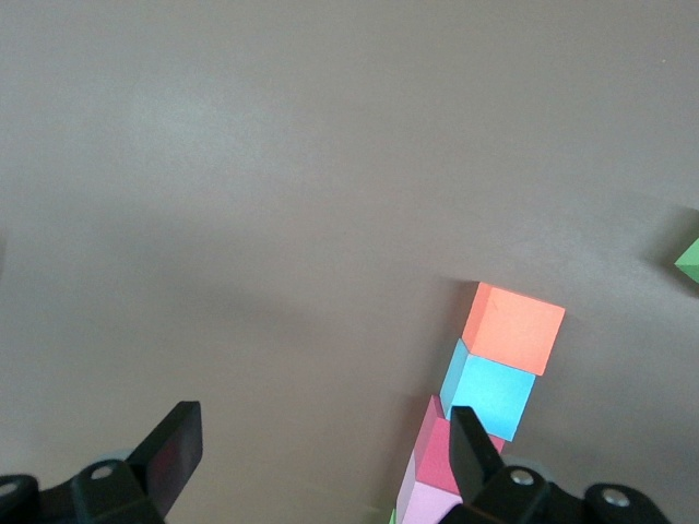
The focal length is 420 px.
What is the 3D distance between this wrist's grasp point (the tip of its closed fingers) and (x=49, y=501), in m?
0.089

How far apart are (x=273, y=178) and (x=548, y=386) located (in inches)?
13.02

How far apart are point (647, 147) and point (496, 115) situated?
135 mm

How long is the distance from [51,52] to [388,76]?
1.151 ft

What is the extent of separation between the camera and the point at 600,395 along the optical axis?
0.391 meters

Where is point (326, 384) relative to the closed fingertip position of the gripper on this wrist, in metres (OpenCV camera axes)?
(-0.017, 0.056, 0.259)

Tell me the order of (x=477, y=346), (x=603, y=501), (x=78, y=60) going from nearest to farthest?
(x=603, y=501), (x=477, y=346), (x=78, y=60)

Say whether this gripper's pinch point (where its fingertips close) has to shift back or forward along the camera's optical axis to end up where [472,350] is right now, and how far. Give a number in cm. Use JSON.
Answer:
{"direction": "forward", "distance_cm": 17.7}

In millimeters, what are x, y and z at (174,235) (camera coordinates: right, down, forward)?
(-183, -32, 433)

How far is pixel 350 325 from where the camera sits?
0.416 m

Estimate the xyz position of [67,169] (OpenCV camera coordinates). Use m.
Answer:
(-0.302, -0.102, 0.443)

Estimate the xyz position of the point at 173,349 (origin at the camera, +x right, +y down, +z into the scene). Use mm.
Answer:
(-188, 87, 440)

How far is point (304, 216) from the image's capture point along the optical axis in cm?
41.5

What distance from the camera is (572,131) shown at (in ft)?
1.249

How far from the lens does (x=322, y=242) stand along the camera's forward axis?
414 millimetres

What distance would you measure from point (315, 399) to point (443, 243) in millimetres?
200

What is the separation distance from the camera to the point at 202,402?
0.439 meters

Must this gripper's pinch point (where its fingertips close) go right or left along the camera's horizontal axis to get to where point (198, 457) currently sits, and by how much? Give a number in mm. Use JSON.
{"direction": "left", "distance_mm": 45}

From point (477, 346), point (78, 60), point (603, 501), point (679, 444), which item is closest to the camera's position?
point (603, 501)

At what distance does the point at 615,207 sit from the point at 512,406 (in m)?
0.202

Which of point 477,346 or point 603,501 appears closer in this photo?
point 603,501

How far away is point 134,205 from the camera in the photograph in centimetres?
43.6

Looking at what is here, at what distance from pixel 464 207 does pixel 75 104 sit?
1.350 feet

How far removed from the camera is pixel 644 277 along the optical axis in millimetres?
380

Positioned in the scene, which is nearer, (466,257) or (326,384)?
(466,257)

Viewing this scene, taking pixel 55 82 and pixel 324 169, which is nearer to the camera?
pixel 324 169

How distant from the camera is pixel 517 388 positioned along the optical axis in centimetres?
34.2
